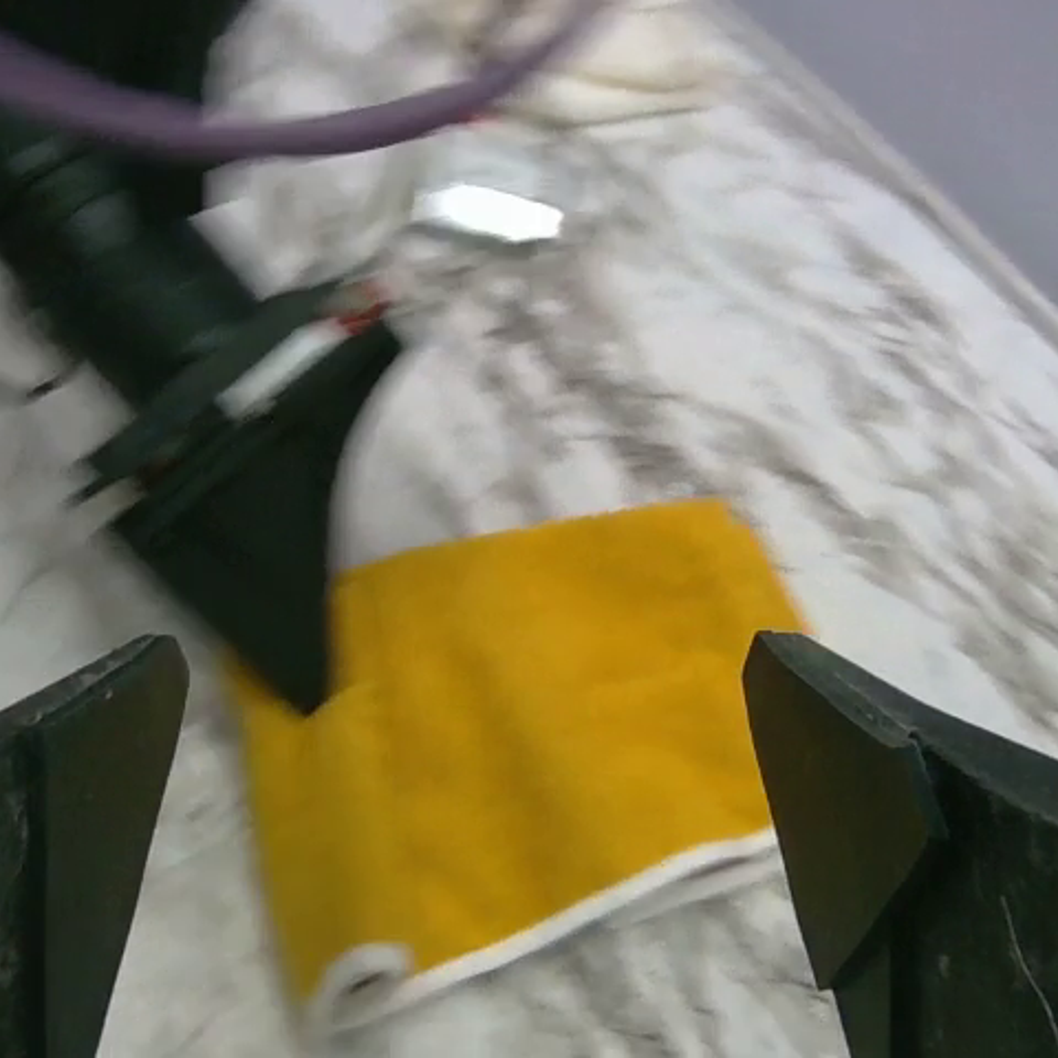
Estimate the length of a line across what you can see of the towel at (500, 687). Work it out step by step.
Actual size ≈ 13.2 cm
Edges: (448, 545), (587, 924)
Size in pixels = √((587 − 448)² + (924 − 545)²) = 404 px
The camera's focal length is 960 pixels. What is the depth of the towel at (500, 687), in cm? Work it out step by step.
Depth = focal length × actual size ÷ size in pixels = 960 × 13.2 ÷ 404 = 31.4 cm
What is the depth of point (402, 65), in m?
0.536
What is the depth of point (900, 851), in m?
0.094
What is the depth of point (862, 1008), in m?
0.105
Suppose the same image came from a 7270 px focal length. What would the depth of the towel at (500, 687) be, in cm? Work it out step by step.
Depth = focal length × actual size ÷ size in pixels = 7270 × 13.2 ÷ 404 = 237.5 cm
